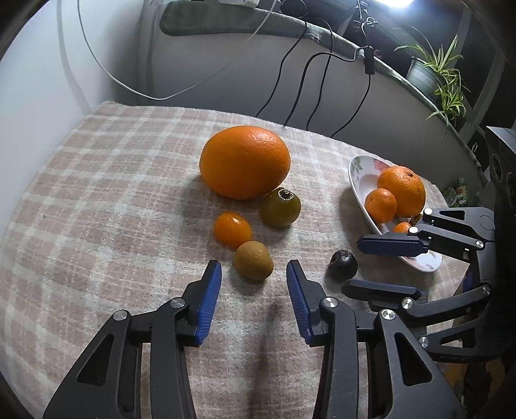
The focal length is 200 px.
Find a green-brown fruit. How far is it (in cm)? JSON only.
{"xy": [279, 207], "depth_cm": 15.0}
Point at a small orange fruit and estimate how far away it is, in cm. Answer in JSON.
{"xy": [233, 229], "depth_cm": 13.7}
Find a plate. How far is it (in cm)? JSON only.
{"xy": [361, 173], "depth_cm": 22.1}
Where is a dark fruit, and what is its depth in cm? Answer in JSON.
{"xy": [343, 266], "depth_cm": 13.9}
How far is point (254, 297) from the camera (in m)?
0.124
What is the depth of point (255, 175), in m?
0.144
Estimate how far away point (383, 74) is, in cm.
29.3
